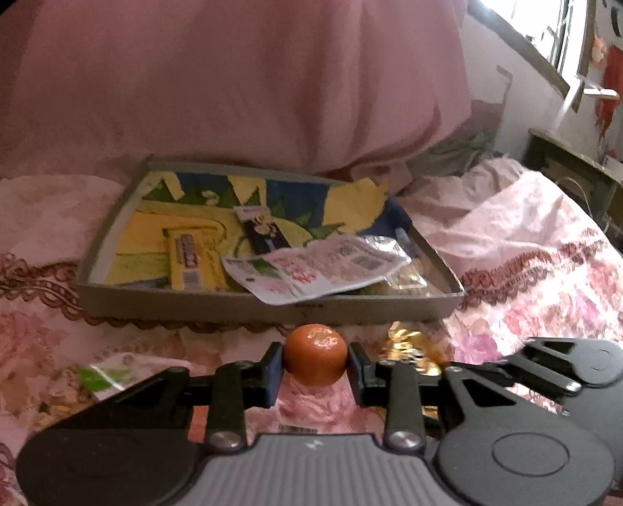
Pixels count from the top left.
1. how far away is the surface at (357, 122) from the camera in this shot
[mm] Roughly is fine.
Close to 504 mm.
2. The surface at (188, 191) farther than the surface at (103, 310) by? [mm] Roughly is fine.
Estimated 192 mm.
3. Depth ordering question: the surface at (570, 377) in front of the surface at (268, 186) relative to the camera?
Yep
